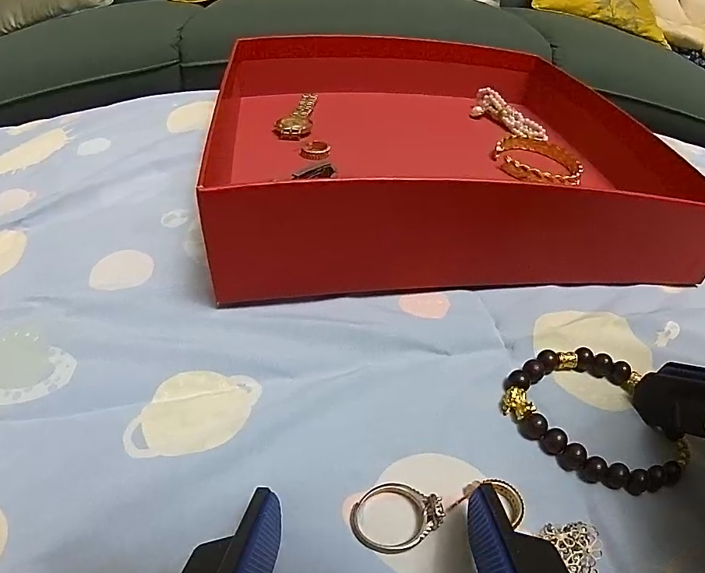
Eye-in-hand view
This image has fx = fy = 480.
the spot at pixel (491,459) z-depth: 0.132 m.
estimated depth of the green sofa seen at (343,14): 0.812 m.
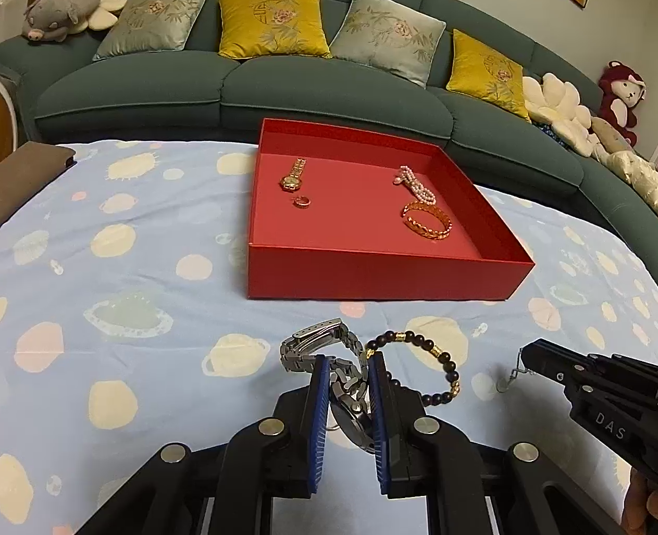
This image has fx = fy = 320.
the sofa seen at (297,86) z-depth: 0.808 m.
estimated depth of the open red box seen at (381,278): 0.228 m.
